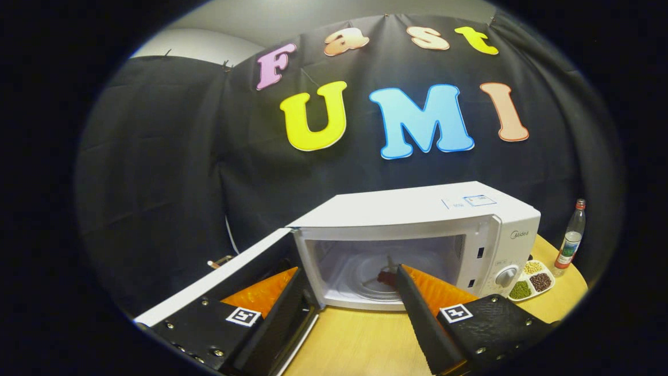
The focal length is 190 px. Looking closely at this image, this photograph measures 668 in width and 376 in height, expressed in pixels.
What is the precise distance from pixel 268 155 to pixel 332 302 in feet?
2.363

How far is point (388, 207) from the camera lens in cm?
29.4

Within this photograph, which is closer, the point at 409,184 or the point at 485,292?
the point at 485,292

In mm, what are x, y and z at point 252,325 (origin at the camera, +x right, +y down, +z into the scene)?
(-41, 73, 59)

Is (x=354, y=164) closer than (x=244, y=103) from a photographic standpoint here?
Yes

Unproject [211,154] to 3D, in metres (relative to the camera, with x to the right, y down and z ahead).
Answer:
(-0.670, -0.211, 0.851)

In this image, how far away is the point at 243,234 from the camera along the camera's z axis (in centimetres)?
90.4

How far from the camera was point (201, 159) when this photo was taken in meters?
0.795

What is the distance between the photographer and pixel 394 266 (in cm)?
39.5

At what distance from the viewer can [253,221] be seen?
2.837 feet

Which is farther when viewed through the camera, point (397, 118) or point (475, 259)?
point (397, 118)

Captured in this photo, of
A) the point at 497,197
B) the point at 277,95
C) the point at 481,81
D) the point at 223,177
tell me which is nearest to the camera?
the point at 497,197

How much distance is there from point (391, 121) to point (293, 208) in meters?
0.563

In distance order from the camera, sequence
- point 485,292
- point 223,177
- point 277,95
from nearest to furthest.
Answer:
point 485,292 < point 277,95 < point 223,177

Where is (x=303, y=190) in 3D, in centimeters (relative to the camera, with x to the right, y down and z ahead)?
(-12.7, 0.9, 77.5)

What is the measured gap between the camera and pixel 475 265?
0.188m

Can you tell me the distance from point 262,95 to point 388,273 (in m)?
1.015

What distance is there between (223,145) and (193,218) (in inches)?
18.08

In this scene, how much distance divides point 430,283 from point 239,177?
0.950m

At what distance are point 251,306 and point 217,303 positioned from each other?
0.022 meters

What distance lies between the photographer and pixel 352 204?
0.364 metres

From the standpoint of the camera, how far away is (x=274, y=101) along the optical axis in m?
0.787

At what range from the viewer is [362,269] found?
0.416 meters
